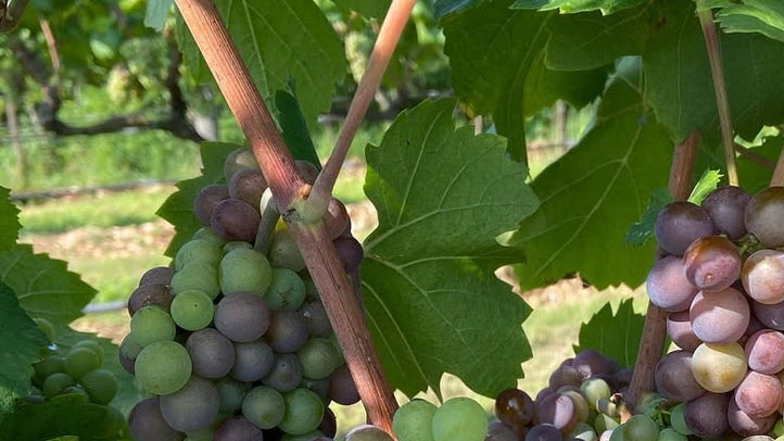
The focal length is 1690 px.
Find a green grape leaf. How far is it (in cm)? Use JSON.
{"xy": [444, 252], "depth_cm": 49.6}
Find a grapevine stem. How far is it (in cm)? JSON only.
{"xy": [369, 80], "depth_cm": 40.6}
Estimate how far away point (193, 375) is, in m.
0.437
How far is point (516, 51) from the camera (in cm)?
58.0
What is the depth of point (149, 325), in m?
0.431
